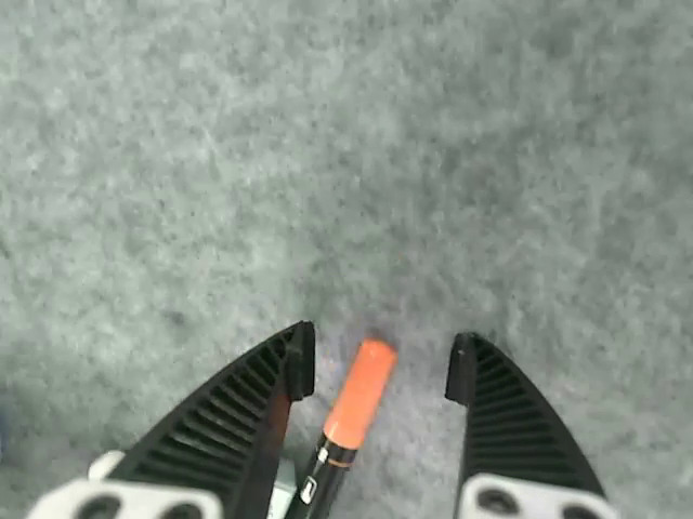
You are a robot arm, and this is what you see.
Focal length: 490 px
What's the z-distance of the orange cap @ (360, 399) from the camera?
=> approximately 11.9 cm
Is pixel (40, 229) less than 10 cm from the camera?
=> no
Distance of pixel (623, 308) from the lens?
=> approximately 11.6 cm
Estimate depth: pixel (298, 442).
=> approximately 13.2 cm
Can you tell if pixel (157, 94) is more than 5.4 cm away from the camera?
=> yes
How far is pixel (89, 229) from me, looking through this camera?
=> approximately 13.0 cm
